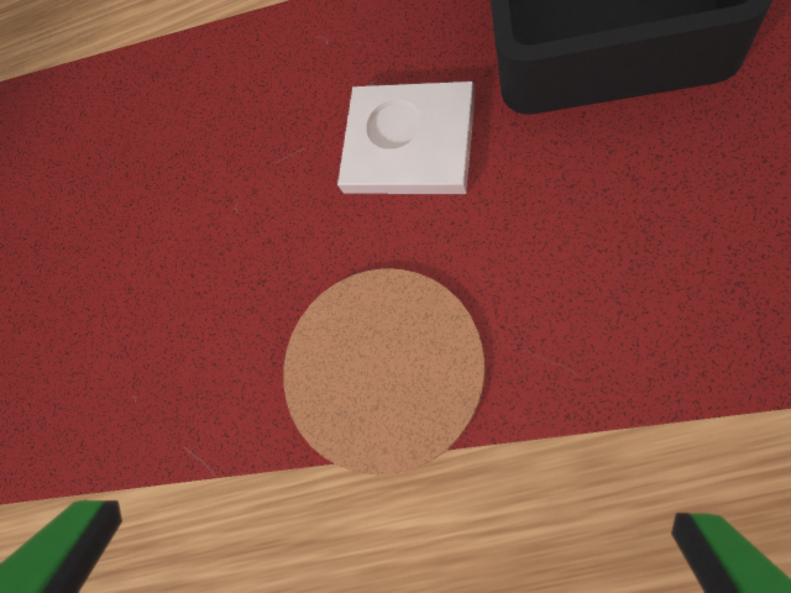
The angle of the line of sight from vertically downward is 21 degrees.
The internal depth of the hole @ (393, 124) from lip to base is 0.4 cm.
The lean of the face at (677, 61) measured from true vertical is 0 degrees.
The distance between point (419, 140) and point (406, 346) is 10.1 cm.
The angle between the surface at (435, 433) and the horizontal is 0 degrees.
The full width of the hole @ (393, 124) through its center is 2.8 cm.
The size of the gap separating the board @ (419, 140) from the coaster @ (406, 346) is 4.1 cm.
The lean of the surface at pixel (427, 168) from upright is 90 degrees.
